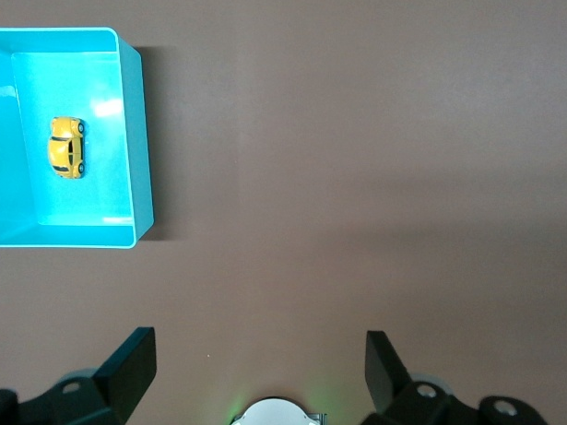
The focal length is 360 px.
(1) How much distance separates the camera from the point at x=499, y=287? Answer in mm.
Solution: 674 mm
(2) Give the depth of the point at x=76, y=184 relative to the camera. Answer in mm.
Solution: 653 mm
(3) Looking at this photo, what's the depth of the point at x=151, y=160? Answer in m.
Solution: 0.637 m
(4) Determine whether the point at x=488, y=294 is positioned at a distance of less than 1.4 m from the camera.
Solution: yes
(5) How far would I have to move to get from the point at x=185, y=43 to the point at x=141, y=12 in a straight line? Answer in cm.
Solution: 8.5 cm
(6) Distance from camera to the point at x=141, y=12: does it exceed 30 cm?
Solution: yes
